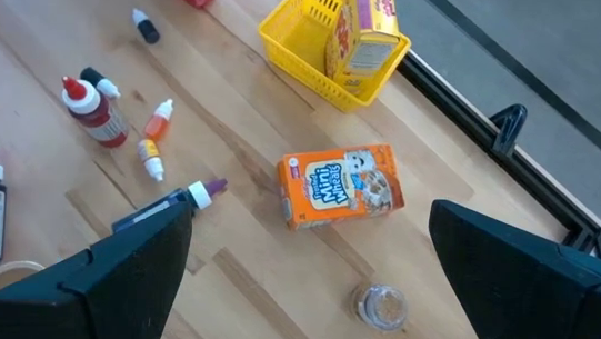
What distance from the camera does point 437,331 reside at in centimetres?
39.7

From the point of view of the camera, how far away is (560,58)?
5.528 feet

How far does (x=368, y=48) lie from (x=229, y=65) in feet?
0.591

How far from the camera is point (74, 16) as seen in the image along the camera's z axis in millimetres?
428

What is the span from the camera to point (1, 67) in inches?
15.56

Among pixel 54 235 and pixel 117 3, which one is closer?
pixel 54 235

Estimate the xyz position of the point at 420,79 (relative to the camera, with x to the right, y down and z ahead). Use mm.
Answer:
(155, -117, 471)

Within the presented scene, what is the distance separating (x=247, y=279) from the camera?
378 mm

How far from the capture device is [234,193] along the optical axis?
40.1cm

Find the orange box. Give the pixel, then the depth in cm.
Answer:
(340, 187), 37.9 cm

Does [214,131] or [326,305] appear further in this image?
[214,131]

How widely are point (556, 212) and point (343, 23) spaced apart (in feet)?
1.143

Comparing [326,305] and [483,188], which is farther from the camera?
[483,188]

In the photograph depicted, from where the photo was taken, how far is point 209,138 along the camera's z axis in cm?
41.4

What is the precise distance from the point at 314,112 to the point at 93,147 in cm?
25.7

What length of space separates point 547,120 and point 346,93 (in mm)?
1536

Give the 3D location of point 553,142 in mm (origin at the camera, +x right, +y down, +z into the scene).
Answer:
(1051, -112, 1527)

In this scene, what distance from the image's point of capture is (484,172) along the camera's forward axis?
462 mm
